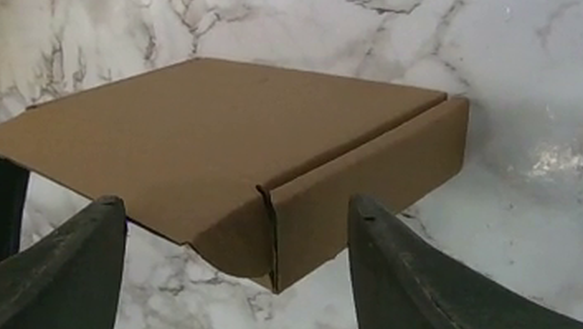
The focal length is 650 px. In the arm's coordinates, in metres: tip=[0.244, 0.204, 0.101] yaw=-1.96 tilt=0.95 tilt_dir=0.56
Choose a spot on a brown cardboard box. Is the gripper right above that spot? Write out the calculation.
Brown cardboard box: at (236, 159)
Spot straight below the gripper: (235, 211)
Gap right in the picture ≈ -0.019 m
Gap up in the picture ≈ 0.002 m
Picture right, in the arm's axes = (cos(yaw), sin(yaw)) = (cos(-1.96), sin(-1.96)) = (-0.379, -0.925)
Picture up, in the arm's axes = (-sin(yaw), cos(yaw)) = (0.925, -0.379)
Move = gap right × picture right + gap up × picture up = -0.019 × (-0.379, -0.925) + 0.002 × (0.925, -0.379) = (0.009, 0.017) m
Goal = tip + move = (0.244, 0.204) + (0.009, 0.017) = (0.253, 0.221) m
Distance to move = √(0.009² + 0.017²) = 0.019 m
Lined up (within 0.02 m)? 0.019 < 0.02, so yes
